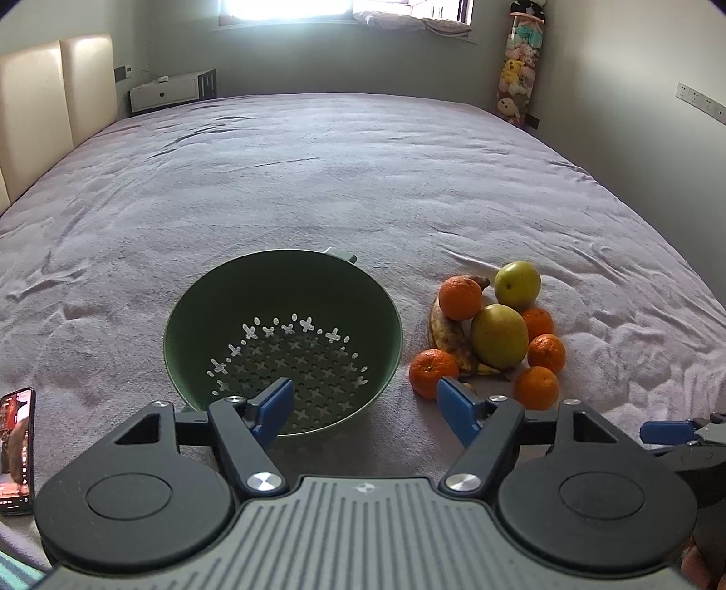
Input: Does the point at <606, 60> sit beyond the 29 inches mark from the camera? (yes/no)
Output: yes
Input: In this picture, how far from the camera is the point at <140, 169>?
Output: 27.1 inches
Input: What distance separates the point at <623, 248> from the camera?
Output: 22.3 inches
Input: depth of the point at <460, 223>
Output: 21.4 inches
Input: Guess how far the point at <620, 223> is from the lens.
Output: 26.4 inches
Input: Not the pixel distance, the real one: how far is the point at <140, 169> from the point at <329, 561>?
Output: 37.4 inches
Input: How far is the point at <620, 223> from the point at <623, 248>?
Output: 6.6 inches
